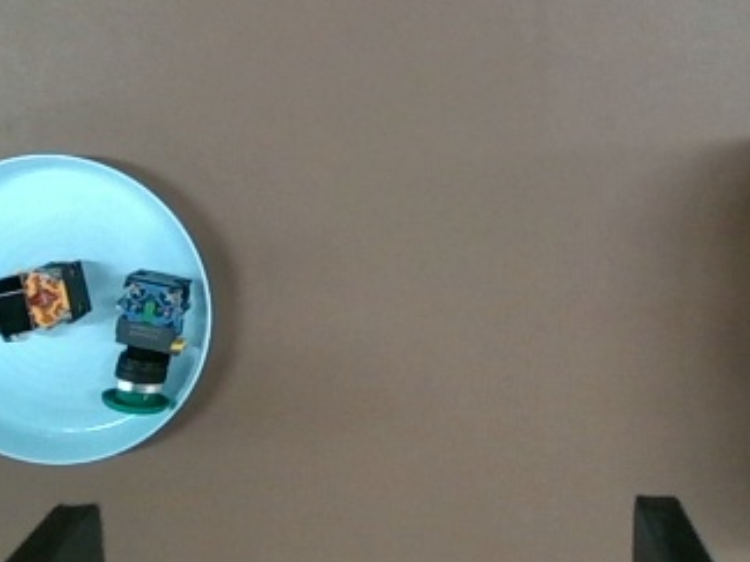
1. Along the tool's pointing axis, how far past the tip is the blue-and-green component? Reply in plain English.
34.3 cm along the approach axis.
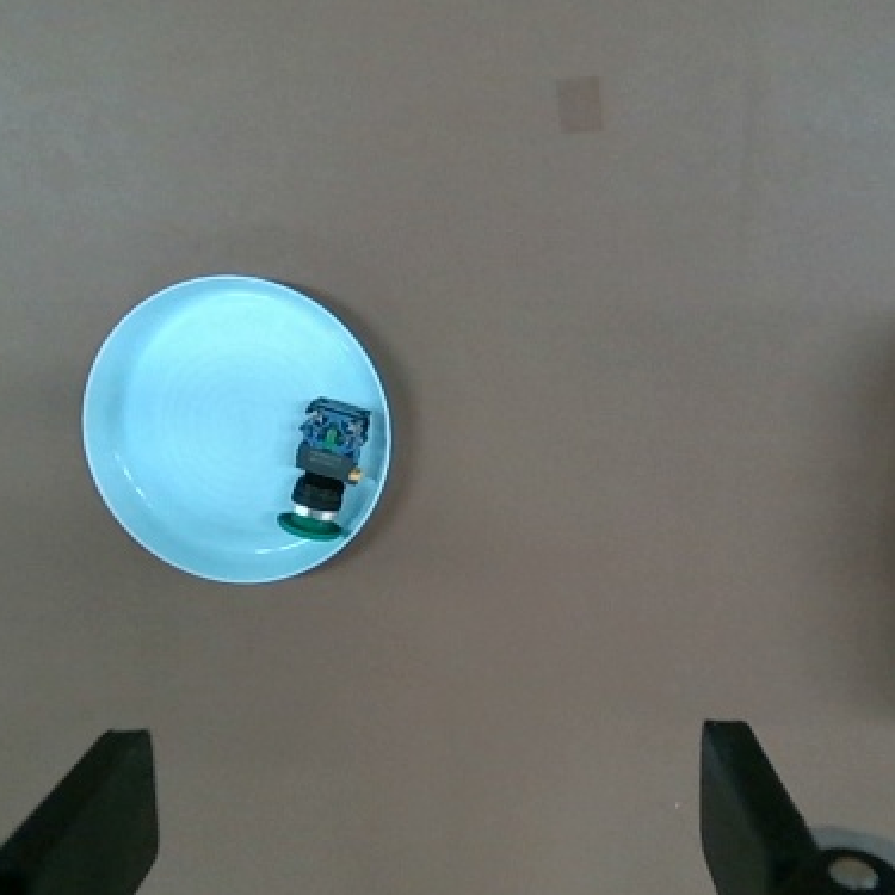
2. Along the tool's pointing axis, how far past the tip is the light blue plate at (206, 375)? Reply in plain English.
39.5 cm along the approach axis.
